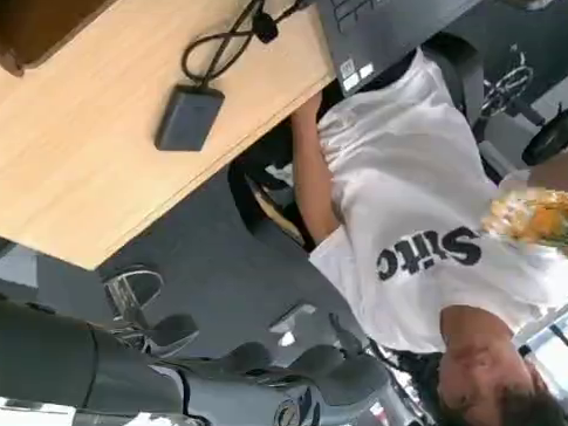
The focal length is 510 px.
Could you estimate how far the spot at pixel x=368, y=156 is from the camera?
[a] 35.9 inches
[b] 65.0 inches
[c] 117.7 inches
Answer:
[a] 35.9 inches
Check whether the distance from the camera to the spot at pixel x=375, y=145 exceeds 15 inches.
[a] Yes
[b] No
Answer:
[a] Yes
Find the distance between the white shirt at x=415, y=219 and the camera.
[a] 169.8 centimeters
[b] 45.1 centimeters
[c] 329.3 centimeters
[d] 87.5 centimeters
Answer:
[d] 87.5 centimeters
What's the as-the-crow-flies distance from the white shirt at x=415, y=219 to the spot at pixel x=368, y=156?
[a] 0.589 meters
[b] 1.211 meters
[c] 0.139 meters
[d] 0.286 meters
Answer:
[c] 0.139 meters
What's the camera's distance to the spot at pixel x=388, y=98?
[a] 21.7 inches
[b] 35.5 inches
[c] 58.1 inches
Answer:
[b] 35.5 inches
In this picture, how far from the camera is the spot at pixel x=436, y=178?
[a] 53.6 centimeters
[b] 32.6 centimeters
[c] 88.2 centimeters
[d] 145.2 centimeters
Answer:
[c] 88.2 centimeters
